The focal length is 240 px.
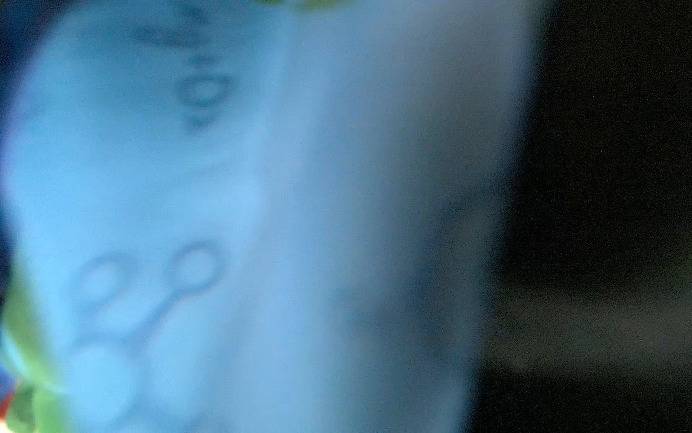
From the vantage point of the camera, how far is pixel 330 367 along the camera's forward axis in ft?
0.154

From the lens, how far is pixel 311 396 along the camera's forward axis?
0.046 m

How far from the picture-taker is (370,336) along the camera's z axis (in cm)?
4.8

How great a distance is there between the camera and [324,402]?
0.046 m
